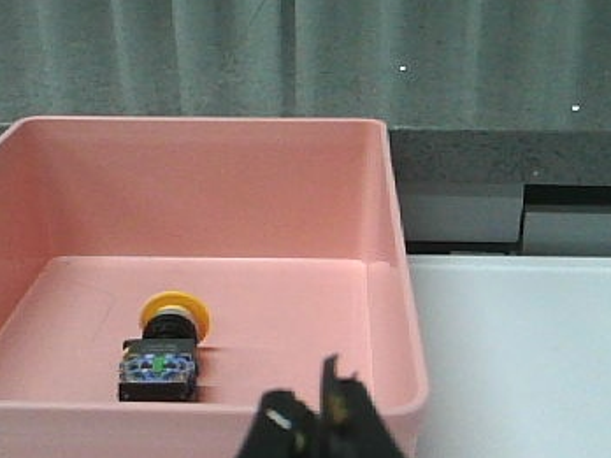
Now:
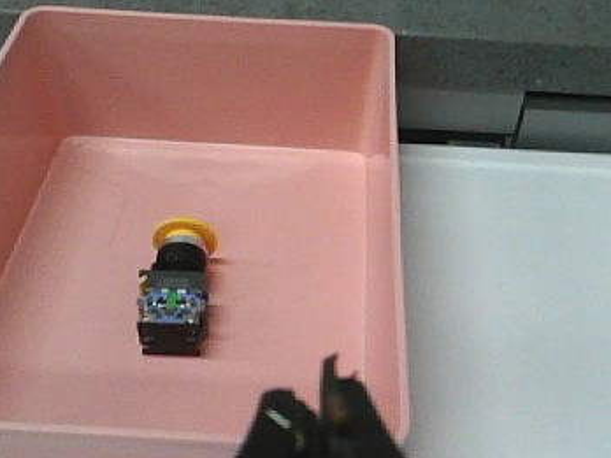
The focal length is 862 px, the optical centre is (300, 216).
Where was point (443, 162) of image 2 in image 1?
[448, 267]
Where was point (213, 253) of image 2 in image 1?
[204, 337]
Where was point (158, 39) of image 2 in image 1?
[152, 141]
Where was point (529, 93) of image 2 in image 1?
[527, 189]
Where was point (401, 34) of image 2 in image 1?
[393, 128]
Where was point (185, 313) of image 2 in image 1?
[172, 374]
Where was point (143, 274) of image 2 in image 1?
[127, 345]
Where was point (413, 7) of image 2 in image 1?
[404, 112]
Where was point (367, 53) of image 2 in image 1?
[362, 147]
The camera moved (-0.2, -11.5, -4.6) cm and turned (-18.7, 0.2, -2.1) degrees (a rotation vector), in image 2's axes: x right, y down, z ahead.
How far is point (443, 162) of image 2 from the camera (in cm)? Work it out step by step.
Match in image 1: (448, 267)
Lens distortion: small
With the camera's turn undone = (448, 267) rotated by (18.7, -0.2, 2.1) degrees = (453, -14)
Parallax in y = -14 - 162 = -176 px
Pixels from centre = -14 - 216 = -230 px
Depth = (focal length * move down - pixels from centre * move ahead) / parallax = (862 * (-11.5) - (-230) * (-4.6)) / (-176) = (-9913 - 1058) / (-176) = -10971 / (-176) = 62.3 cm
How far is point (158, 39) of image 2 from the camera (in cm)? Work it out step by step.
Match in image 1: (152, 141)
Lens distortion: small
With the camera's turn undone = (152, 141) rotated by (18.7, -0.2, 2.1) degrees = (144, -168)
Parallax in y = -168 - 39 = -207 px
Pixels from centre = -168 - 216 = -384 px
Depth = (focal length * move down - pixels from centre * move ahead) / parallax = (862 * (-11.5) - (-384) * (-4.6)) / (-207) = (-9913 - 1766.4) / (-207) = -11679.4 / (-207) = 56.4 cm
